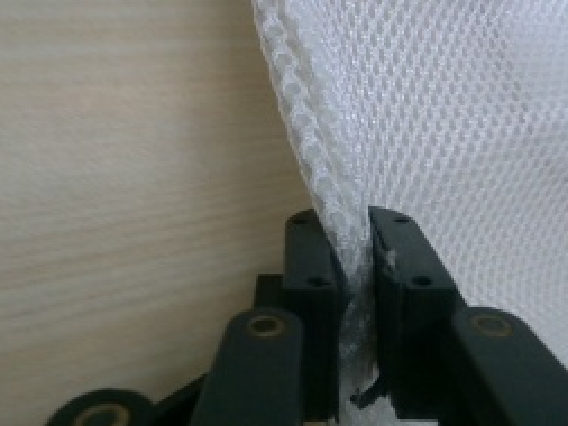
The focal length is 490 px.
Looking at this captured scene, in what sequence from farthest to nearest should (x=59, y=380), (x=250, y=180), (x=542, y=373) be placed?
(x=250, y=180) → (x=59, y=380) → (x=542, y=373)

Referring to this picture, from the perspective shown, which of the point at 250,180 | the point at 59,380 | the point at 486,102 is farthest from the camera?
the point at 486,102

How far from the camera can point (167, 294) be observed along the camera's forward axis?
0.11 metres

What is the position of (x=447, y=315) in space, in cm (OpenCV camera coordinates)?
(2.5, 1.6, 7.4)

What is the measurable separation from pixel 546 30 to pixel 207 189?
13.4 cm

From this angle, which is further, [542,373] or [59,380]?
[59,380]

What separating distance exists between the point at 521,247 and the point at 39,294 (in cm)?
12.7

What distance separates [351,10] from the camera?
126 mm

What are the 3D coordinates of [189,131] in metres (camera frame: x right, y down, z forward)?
(-0.022, -0.020, 0.118)

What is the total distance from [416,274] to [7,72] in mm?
91

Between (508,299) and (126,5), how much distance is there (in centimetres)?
12.6

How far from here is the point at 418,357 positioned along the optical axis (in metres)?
0.08

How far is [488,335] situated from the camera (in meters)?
0.07

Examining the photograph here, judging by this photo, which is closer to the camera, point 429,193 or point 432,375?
point 432,375

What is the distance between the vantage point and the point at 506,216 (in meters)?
0.14

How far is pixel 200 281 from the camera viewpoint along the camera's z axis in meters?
0.11

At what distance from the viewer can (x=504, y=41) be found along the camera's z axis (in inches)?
6.22

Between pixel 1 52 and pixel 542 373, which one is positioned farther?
pixel 1 52

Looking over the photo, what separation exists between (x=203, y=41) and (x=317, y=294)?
0.256 feet

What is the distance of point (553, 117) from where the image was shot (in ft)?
0.52

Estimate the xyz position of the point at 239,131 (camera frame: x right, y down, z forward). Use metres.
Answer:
(-0.011, -0.021, 0.123)

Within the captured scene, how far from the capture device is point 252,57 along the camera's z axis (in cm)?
12.9

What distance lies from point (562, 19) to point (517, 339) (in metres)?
0.15
